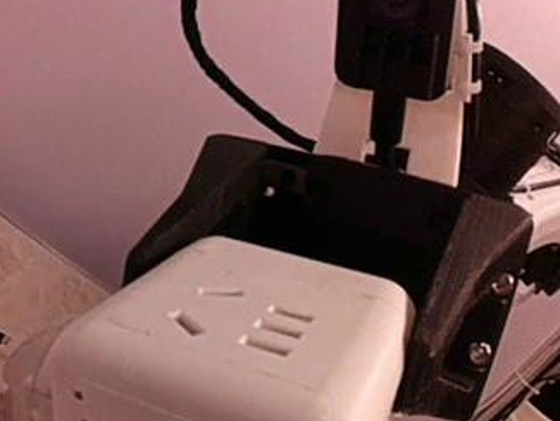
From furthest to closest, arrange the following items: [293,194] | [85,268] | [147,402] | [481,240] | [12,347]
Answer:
[85,268]
[12,347]
[293,194]
[481,240]
[147,402]

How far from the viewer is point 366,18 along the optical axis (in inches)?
6.75

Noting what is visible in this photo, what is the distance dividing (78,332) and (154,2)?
655mm

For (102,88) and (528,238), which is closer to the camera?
(528,238)

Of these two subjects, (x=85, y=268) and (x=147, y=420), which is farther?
(x=85, y=268)

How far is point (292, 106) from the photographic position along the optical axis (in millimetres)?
702

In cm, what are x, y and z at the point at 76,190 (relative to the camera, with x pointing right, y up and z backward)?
(-26.0, 2.9, -75.4)

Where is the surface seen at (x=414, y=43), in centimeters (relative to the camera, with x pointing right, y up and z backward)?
(3.9, 4.8, -16.9)

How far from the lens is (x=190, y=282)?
0.113m

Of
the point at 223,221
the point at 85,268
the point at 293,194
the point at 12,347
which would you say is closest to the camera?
the point at 223,221

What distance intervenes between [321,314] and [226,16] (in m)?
0.627

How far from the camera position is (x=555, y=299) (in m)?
0.741

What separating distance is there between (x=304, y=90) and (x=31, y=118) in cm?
34.6

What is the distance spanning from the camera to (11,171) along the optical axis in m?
0.755

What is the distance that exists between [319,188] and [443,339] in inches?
3.36

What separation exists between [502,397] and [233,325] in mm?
791

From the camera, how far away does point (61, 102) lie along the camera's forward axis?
0.726 metres

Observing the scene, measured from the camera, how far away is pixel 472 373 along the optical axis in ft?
0.546

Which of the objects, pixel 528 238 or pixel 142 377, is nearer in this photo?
pixel 142 377

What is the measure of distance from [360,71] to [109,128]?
1.971 ft

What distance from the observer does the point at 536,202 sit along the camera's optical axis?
0.398 metres

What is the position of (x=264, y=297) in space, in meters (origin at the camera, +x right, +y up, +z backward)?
(-0.003, -0.016, -0.109)

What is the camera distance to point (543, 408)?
878 millimetres
